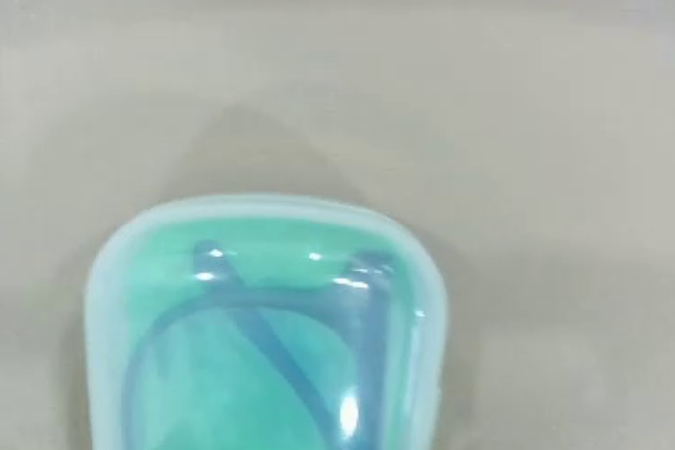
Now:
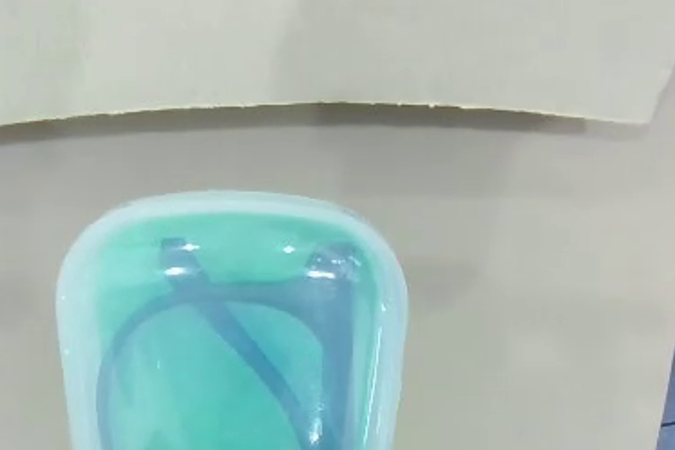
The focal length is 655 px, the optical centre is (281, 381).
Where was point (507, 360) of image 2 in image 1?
[621, 374]
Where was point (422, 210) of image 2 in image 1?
[436, 42]
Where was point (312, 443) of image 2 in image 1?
moved
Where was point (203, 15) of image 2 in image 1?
out of view
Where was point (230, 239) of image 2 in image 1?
moved
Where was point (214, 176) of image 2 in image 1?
out of view
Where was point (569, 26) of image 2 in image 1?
out of view
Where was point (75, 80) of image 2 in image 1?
out of view
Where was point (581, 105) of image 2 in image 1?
out of view
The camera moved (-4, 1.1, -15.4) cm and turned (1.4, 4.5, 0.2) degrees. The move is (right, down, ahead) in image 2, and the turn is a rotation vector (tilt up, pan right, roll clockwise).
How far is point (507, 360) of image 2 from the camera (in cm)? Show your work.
Same point in image 1: (621, 374)
Lens distortion: too large to triangulate
Estimated depth ≈ 29.5 cm
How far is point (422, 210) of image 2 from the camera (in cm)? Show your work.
Same point in image 1: (436, 42)
Lens distortion: too large to triangulate
Estimated depth ≈ 26.7 cm
